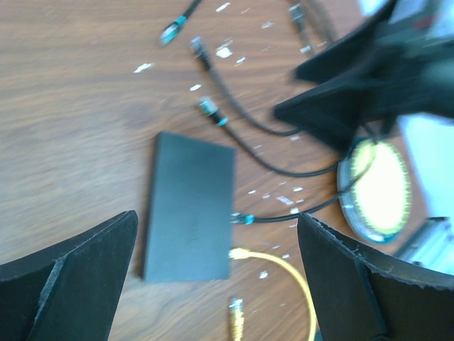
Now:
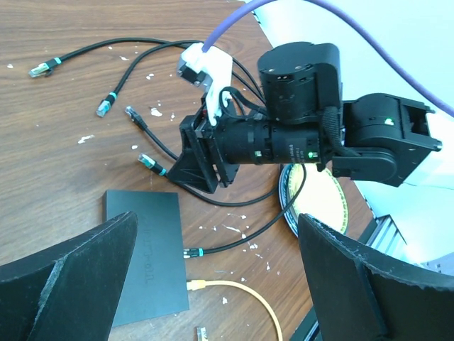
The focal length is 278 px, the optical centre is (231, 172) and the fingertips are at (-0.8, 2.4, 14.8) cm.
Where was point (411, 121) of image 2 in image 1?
out of view
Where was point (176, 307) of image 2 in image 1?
[215, 273]
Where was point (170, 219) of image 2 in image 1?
[223, 177]
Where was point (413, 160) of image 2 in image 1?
out of view
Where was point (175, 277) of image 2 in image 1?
[219, 241]
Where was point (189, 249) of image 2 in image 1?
[238, 214]
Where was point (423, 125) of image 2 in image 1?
out of view
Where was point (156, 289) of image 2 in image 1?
[198, 251]
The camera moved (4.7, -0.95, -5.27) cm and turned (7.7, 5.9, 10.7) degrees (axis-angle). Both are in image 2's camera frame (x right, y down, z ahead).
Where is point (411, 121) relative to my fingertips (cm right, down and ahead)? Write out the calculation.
Same point in image 1: out of view, so can't triangulate
Estimated depth ≈ 26.6 cm
Right of the camera ≈ 17.5 cm
Down from the camera ≈ -5.0 cm
From the fingertips = (right, down, depth) - fingertips = (17.5, -5.0, 26.6) - (-0.8, 2.4, 14.8) = (18.3, -7.4, 11.8) cm
Would the fingertips close on that exact spot? no
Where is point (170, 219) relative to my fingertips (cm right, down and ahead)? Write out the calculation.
Same point in image 1: (223, 177)
Lens distortion: small
With the camera's turn undone = (223, 177) rotated by (-7.7, -5.9, -10.7) degrees = (199, 219)
Parallax in x = 199 - 170 = 29 px
Pixels from centre = 199 - 231 = -32 px
Depth = (focal length × move right - pixels from centre × move ahead) / parallax = (278 × 4.7 - (-32) × (-5.27)) / 29 = (1306.6 - 168.64) / 29 = 1137.96 / 29 = 39.2 cm
Right of the camera = (x - centre x) × depth / focal length = (170 - 231) × 39.2 / 278 = -8.6 cm
Down from the camera = (y - centre y) × depth / focal length = (219 - 172) × 39.2 / 278 = 6.6 cm
From the fingertips = (right, down, depth) - fingertips = (-8.6, 6.6, 39.2) - (-0.8, 2.4, 14.8) = (-7.8, 4.2, 24.4) cm
Would the fingertips close on that exact spot? no
